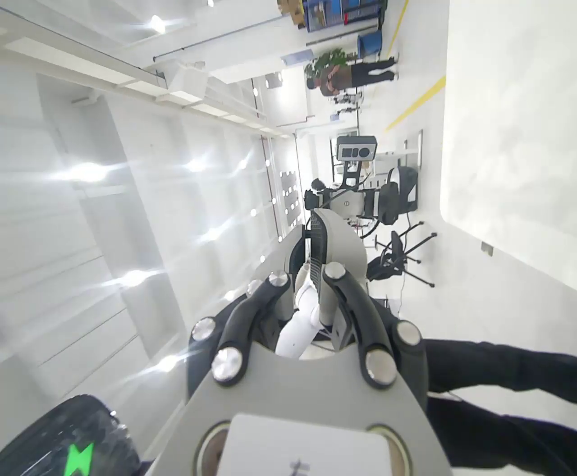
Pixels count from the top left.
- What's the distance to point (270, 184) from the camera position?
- ~720.8 cm
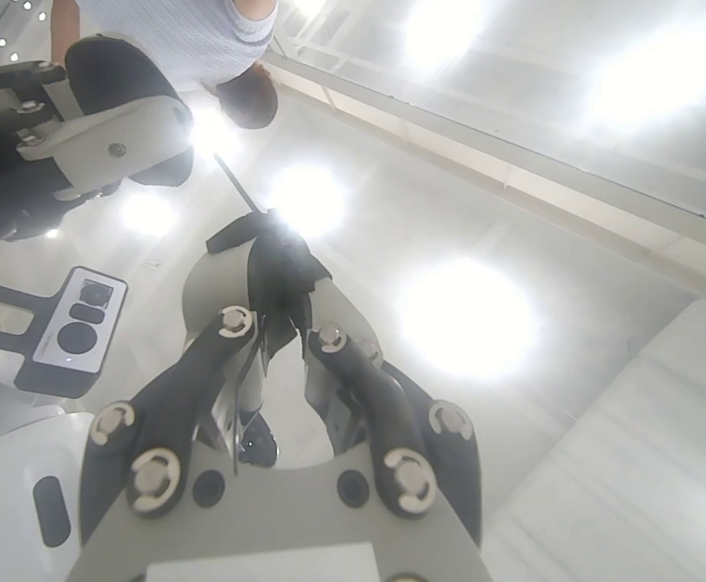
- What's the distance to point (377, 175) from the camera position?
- ~533.7 cm
